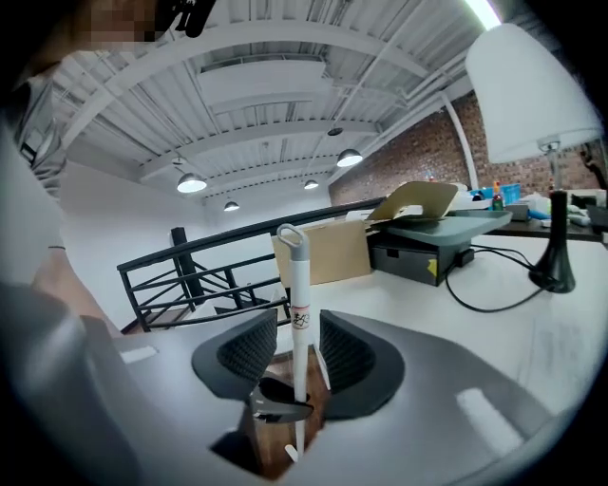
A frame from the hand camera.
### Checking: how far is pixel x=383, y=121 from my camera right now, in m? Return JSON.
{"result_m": 2.645}

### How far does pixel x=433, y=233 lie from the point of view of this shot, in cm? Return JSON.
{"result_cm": 18.6}

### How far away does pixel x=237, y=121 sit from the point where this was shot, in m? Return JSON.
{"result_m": 2.050}

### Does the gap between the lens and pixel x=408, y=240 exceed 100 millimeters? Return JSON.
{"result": true}

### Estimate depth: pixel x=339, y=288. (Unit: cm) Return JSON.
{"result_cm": 29.7}

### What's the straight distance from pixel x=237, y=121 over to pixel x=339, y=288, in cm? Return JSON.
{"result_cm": 310.3}

